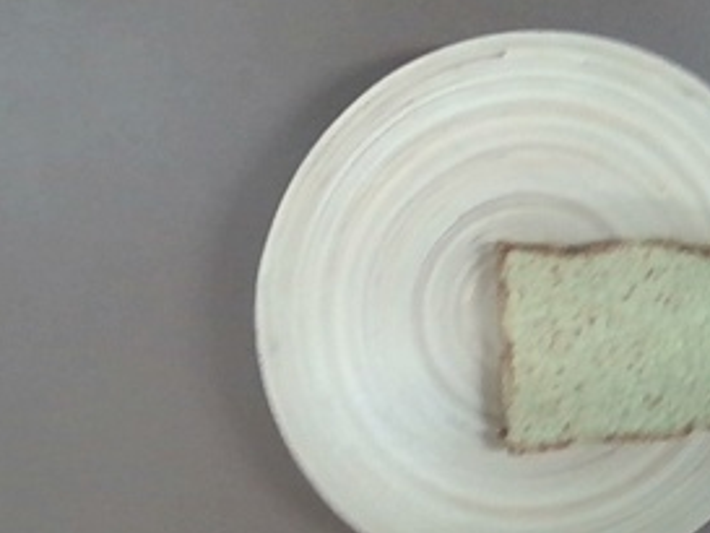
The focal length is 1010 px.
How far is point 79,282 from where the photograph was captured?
1.863ft

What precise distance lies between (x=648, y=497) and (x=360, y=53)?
0.30m

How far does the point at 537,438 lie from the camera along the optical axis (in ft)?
1.81

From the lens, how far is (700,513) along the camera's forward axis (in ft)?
1.81

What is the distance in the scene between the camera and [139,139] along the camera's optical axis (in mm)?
561

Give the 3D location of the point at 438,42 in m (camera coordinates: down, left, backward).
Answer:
(-0.124, -0.046, -0.564)

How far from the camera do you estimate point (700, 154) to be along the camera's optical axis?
1.766 ft

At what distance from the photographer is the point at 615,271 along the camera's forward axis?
1.786 ft

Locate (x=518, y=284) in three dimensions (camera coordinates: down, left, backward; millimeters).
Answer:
(10, -89, -548)

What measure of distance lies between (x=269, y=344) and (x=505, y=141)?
0.17m

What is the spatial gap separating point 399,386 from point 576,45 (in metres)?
0.21

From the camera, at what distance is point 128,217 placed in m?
0.57

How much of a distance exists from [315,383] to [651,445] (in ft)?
0.62

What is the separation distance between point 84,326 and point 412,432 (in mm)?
194

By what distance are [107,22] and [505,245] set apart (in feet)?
0.82

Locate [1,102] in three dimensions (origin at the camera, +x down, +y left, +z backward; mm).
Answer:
(-89, 193, -555)

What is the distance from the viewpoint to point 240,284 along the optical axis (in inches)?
22.61

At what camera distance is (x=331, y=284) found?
54.5 cm
